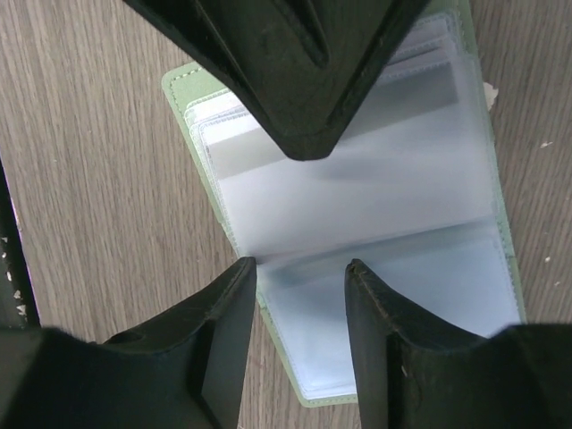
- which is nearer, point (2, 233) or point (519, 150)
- point (519, 150)
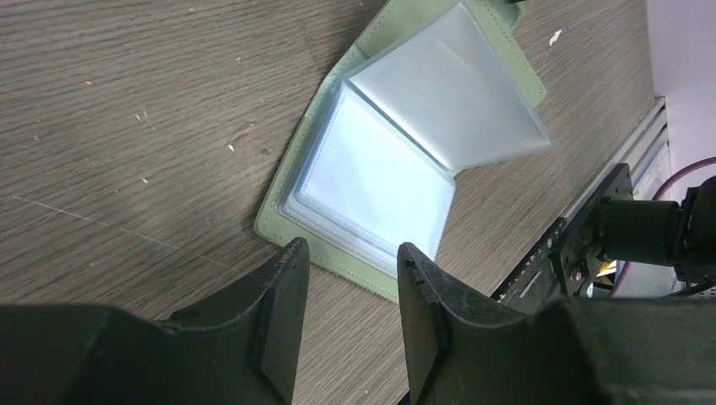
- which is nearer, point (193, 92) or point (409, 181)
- point (193, 92)
